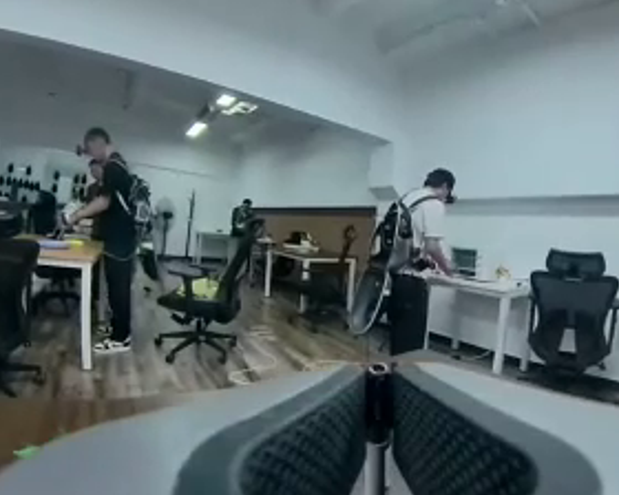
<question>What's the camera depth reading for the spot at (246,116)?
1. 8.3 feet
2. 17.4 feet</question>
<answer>2</answer>
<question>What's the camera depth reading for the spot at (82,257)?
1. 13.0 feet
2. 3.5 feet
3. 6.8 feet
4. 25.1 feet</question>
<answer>3</answer>
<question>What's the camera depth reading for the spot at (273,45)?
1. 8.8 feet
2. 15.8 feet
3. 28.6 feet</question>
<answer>1</answer>
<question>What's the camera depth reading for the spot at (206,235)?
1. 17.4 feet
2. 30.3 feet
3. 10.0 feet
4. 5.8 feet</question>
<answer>1</answer>
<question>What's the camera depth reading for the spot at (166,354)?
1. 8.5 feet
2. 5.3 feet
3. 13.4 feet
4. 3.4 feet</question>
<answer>1</answer>
